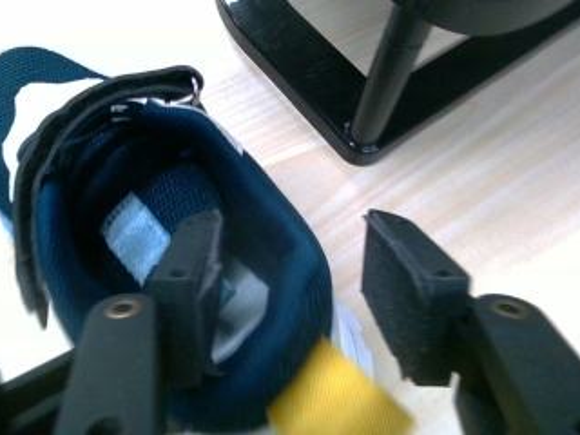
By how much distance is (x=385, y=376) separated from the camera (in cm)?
17.7

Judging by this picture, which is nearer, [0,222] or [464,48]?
[0,222]

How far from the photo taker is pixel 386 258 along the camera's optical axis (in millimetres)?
91

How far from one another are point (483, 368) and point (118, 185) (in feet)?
0.446

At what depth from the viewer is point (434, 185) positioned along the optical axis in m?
0.215

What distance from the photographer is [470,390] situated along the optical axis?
7.2 centimetres

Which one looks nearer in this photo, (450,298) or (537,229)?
(450,298)

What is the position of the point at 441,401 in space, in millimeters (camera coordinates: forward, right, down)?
(175, 65, 79)

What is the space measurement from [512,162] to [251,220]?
0.521 feet

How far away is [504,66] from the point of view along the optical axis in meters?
0.239

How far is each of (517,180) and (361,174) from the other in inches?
3.29

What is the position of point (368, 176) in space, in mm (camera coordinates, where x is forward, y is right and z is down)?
(213, 41, -22)

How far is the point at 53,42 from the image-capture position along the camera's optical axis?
23.0 cm

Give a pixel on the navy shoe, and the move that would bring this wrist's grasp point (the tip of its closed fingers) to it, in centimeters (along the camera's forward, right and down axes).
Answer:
(144, 182), offset (3.9, -5.8, -2.2)

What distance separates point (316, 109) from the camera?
0.214 metres

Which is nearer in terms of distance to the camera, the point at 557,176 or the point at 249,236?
the point at 249,236

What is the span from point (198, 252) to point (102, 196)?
91mm

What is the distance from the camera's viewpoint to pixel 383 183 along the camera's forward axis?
21.3 cm
